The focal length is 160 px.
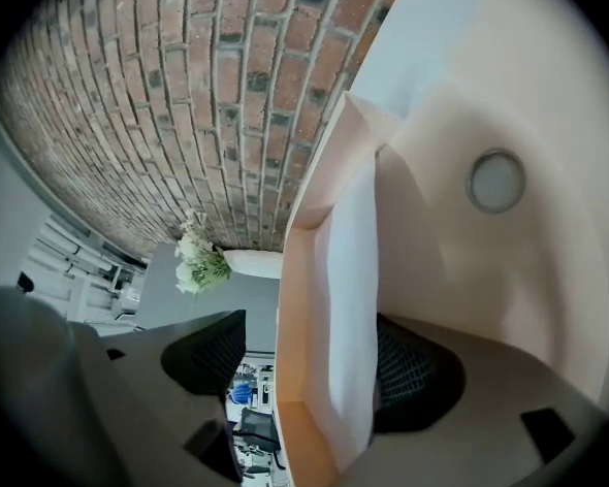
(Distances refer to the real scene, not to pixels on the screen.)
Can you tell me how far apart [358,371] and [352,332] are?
0.039m

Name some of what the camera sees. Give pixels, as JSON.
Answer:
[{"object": "round snap", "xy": [497, 182]}]

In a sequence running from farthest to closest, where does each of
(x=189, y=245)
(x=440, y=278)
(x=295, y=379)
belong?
(x=189, y=245) > (x=295, y=379) > (x=440, y=278)

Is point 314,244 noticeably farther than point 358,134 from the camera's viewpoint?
Yes

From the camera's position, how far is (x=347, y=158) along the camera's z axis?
4.97 inches

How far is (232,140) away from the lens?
32.3cm

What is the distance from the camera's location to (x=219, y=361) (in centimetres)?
5.7

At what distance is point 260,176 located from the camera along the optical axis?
433mm

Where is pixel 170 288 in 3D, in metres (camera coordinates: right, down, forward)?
(-0.702, 0.237, 0.659)

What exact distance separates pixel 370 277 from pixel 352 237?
46 mm

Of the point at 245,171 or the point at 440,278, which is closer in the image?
the point at 440,278

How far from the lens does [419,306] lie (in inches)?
2.93

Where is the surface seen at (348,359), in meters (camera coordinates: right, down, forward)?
(0.042, 0.112, 0.127)

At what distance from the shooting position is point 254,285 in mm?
807

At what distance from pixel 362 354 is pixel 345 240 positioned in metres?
0.109

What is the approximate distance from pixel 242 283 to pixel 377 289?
0.805 meters

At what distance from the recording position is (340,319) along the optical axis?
15.1cm

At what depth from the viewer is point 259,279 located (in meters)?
0.830
